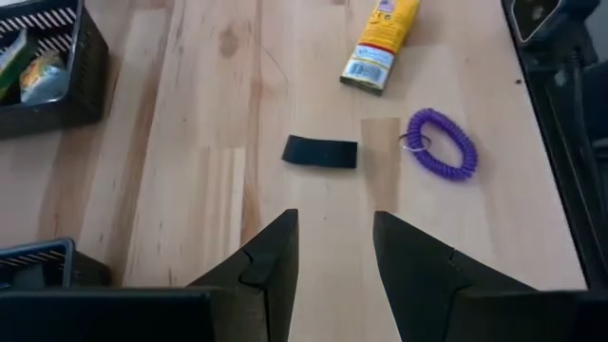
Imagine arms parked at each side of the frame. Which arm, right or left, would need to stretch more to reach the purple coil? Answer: Left
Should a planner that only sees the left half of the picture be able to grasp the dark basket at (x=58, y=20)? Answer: Yes
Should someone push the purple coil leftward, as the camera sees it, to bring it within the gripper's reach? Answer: Yes
